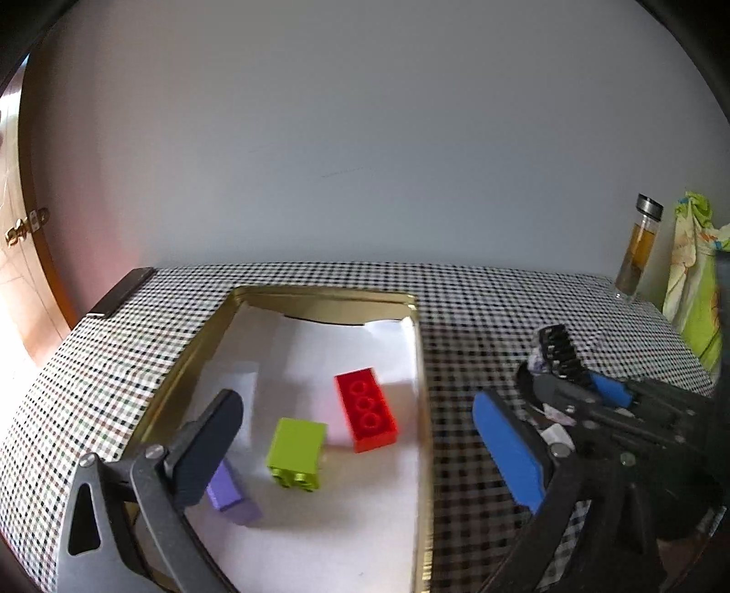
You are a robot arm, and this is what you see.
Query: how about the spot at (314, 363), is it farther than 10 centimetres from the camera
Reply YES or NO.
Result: YES.
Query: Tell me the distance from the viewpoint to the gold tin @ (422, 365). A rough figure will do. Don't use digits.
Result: Nineteen centimetres.
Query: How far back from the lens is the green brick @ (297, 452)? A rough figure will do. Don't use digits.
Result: Fifteen centimetres.
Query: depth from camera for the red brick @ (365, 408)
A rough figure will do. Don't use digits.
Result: Nineteen centimetres.
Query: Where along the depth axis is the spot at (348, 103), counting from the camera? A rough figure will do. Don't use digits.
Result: Thirty-one centimetres.
